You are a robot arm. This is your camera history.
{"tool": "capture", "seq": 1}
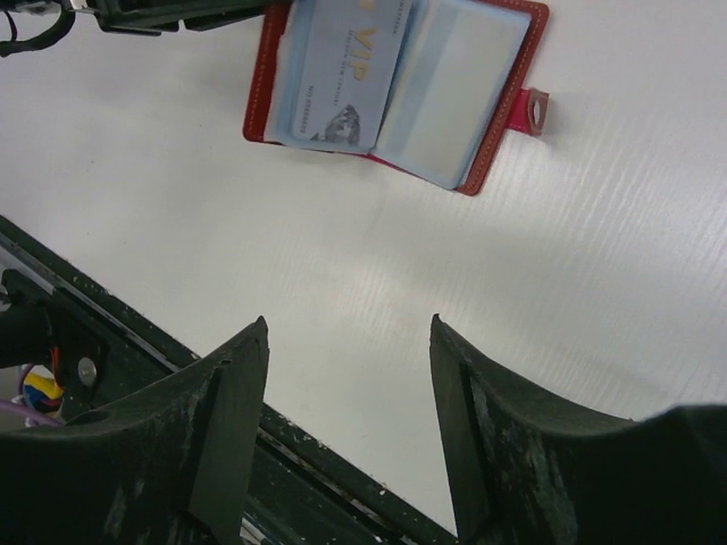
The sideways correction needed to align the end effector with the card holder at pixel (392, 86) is 23 mm to the right.
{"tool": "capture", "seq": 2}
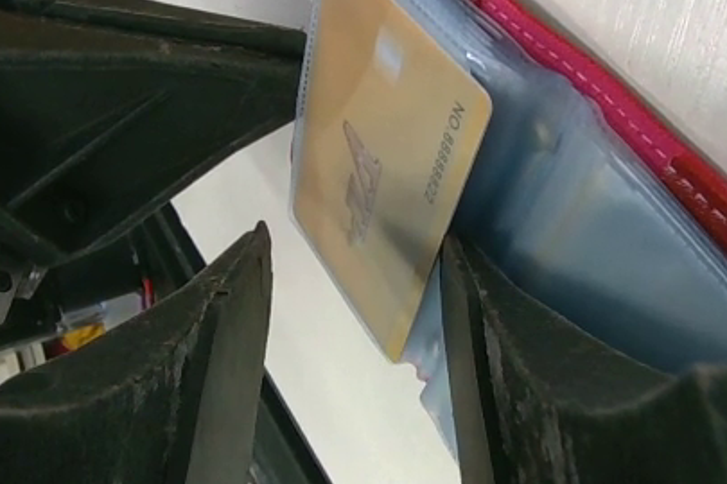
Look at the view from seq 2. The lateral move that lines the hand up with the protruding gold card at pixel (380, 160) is 5 mm to the right.
